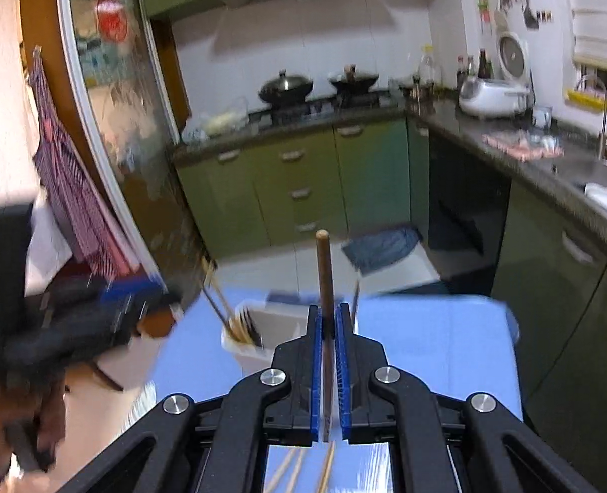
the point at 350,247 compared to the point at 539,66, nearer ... the point at 539,66
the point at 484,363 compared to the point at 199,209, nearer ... the point at 484,363
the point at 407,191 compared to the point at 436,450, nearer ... the point at 436,450
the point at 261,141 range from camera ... 1.53 meters
